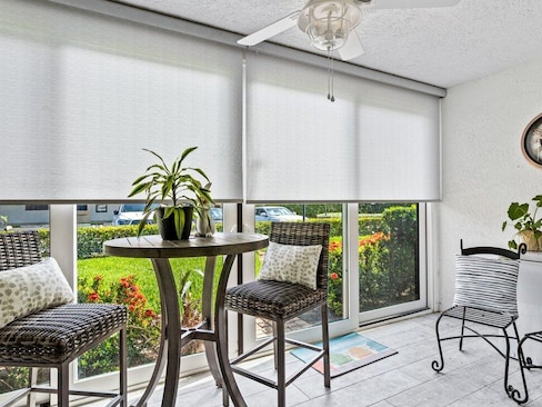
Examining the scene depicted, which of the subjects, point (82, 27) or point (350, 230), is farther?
point (350, 230)

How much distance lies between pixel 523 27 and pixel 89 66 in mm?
2853

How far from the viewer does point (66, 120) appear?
6.88ft

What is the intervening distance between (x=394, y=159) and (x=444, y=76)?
2.96 feet

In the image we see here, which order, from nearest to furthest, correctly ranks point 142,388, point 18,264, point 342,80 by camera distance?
point 18,264, point 142,388, point 342,80

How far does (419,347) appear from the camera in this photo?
2939mm

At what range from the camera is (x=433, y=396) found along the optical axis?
7.25 feet

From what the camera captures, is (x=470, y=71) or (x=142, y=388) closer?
(x=142, y=388)

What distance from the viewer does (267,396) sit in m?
2.25

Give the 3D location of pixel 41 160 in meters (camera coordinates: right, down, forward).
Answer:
(-1.26, -0.23, 2.03)

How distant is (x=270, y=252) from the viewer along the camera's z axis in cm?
245

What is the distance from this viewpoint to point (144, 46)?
2.33 metres

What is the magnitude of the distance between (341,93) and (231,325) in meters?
2.09

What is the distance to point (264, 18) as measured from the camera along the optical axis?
237cm

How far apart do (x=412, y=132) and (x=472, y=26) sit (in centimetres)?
122

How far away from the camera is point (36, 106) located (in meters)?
2.03

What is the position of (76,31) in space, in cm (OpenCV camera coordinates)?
(-113, -99, 214)

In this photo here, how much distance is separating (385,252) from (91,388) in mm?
2705

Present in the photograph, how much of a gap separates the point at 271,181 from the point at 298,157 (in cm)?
32

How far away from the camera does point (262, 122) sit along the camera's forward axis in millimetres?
2725

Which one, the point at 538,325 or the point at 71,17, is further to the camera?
the point at 538,325

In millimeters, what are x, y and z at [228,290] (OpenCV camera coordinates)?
(-256, 526, 2216)

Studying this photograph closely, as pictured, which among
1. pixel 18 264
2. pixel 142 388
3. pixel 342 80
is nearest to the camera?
pixel 18 264
